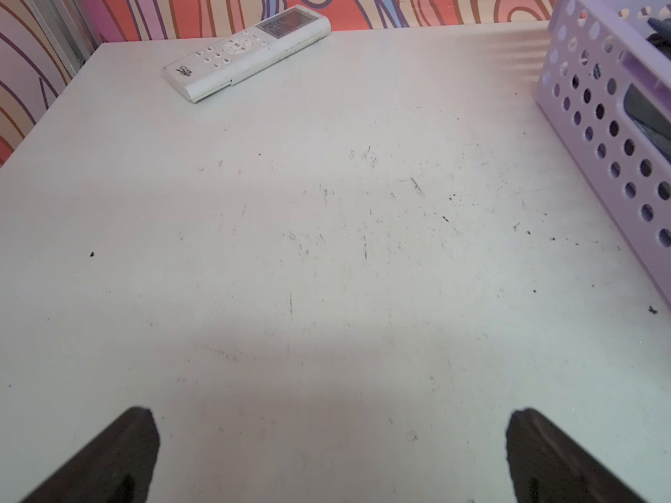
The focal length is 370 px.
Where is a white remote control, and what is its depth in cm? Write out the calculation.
Pixel: (234, 58)
Endpoints: (175, 87), (320, 14)
Apparent size = √((320 - 175)² + (87 - 14)²) = 162 px
Actual size ≈ 15.5 cm
Depth = focal length × actual size / apparent size = 370 × 15.5 / 162 = 35.4 cm
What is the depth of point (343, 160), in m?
0.263
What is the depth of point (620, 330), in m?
0.176
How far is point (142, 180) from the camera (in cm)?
26.5
